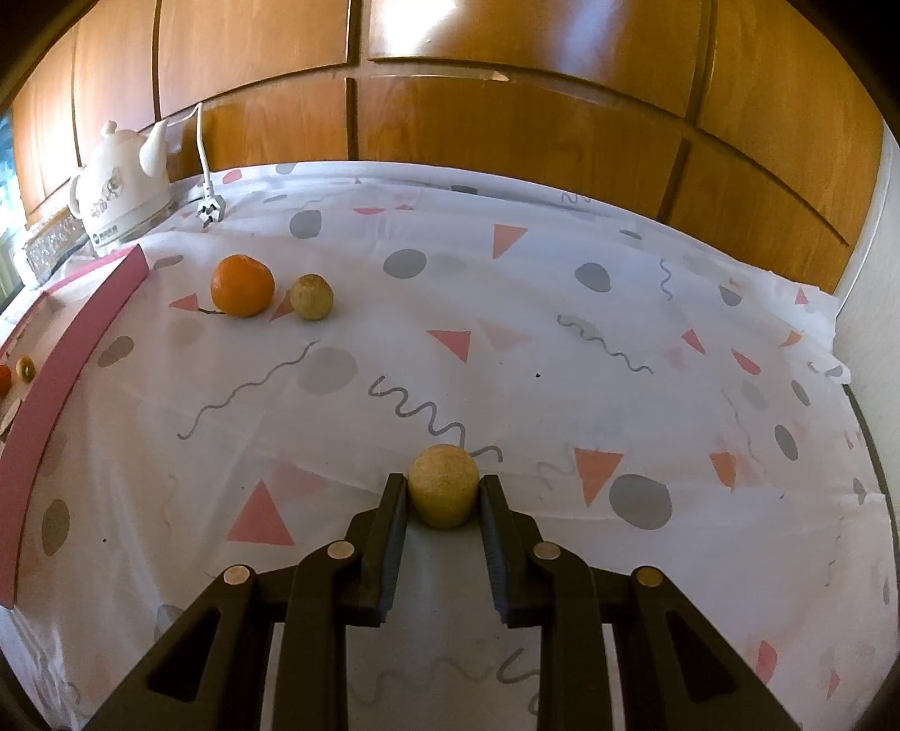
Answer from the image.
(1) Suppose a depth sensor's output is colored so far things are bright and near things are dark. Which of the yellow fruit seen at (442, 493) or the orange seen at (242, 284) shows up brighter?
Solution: the orange
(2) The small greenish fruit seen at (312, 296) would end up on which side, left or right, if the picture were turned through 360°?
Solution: left
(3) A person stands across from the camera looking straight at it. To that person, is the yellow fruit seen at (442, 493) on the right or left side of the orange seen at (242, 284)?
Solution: left
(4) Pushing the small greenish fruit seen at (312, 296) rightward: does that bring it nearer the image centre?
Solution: yes
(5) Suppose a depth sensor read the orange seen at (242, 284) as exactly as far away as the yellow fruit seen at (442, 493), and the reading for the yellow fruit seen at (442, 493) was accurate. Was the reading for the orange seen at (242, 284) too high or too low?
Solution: too low
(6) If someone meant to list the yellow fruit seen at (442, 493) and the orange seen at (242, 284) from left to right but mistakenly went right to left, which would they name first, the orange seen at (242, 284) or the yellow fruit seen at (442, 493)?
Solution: the yellow fruit
